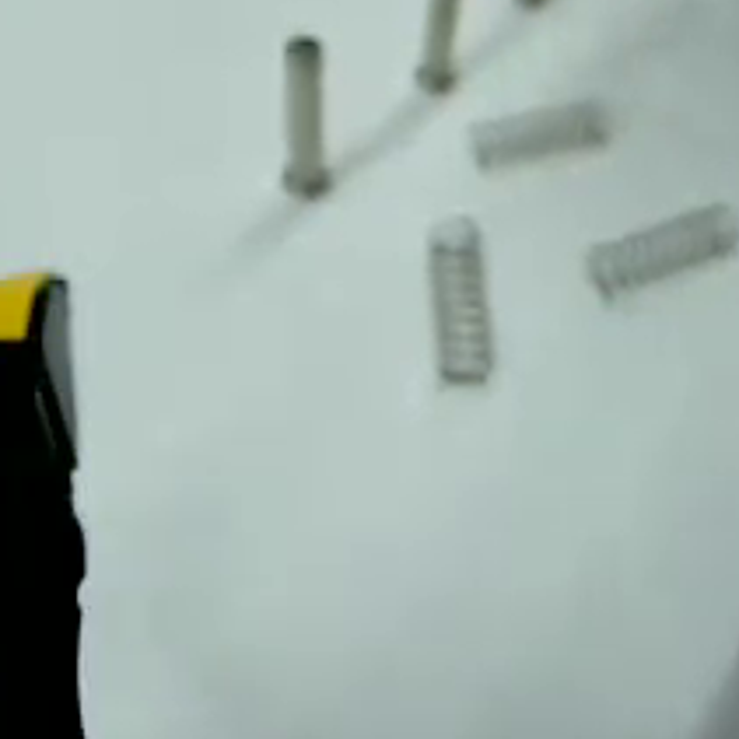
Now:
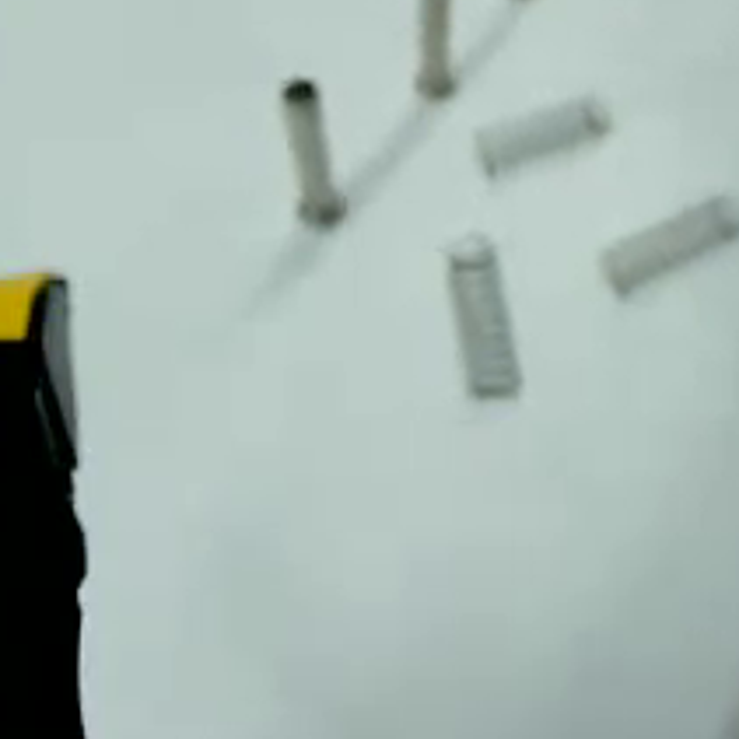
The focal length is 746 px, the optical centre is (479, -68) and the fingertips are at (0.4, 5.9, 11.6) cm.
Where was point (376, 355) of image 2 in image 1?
[350, 328]
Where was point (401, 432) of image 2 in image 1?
[367, 408]
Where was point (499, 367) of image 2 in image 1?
[475, 353]
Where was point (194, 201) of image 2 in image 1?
[181, 157]
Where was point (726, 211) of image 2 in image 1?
[720, 224]
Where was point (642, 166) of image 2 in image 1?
[637, 175]
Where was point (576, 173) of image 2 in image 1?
[569, 175]
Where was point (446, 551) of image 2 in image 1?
[402, 536]
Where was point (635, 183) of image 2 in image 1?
[629, 190]
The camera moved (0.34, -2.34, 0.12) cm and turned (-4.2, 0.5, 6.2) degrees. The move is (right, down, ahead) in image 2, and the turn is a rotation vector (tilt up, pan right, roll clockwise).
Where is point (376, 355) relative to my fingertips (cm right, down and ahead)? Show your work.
In image 1: (350, 328)
Lens distortion: too large to triangulate
Depth by eye ≈ 19.2 cm
Right of the camera ≈ -3.0 cm
Down from the camera ≈ 12.4 cm
From the fingertips = (right, down, depth) − fingertips = (-3.0, 12.4, 19.2) − (0.4, 5.9, 11.6) = (-3.4, 6.5, 7.6) cm
Would the fingertips close on that exact spot? no
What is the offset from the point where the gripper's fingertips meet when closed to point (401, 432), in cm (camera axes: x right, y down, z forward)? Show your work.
In image 1: (367, 408)
Lens distortion: too large to triangulate
Depth by eye ≈ 17.1 cm
Right of the camera ≈ -2.1 cm
Down from the camera ≈ 13.7 cm
From the fingertips = (right, down, depth) − fingertips = (-2.1, 13.7, 17.1) − (0.4, 5.9, 11.6) = (-2.5, 7.8, 5.5) cm
Would the fingertips close on that exact spot? no
